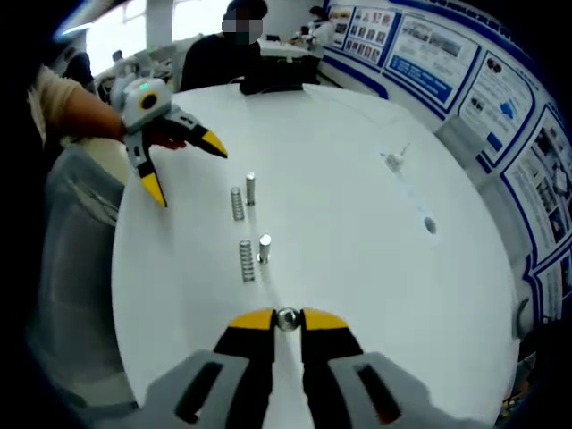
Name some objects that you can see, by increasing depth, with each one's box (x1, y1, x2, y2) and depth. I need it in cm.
metal spring: [240, 240, 255, 282]; 23.0 cm
metal spring: [231, 187, 245, 221]; 26.5 cm

